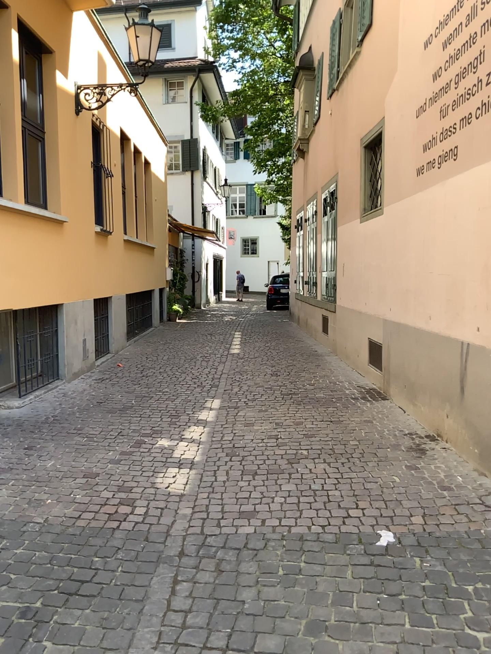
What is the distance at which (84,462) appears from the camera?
4.20 metres

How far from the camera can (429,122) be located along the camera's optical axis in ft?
15.4

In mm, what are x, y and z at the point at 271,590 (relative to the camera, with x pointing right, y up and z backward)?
(116, -1254, -2576)

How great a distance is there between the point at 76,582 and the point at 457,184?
12.4 ft

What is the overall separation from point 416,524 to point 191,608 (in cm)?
144

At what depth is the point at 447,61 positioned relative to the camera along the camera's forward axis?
4355 millimetres

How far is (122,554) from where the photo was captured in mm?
2898

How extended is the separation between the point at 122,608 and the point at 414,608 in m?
1.30

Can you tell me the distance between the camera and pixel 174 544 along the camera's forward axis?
302cm

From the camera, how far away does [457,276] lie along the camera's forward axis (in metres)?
4.31

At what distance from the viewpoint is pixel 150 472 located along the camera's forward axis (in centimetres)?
405

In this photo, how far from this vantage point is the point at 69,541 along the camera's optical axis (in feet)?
9.86

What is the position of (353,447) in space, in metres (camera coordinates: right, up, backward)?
(0.88, -1.01, -4.53)

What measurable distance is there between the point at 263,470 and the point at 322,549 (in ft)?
3.98

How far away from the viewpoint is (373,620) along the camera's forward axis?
233cm

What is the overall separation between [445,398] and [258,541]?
7.45ft

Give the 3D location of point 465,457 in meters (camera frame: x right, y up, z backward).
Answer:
(1.68, -1.02, -4.19)
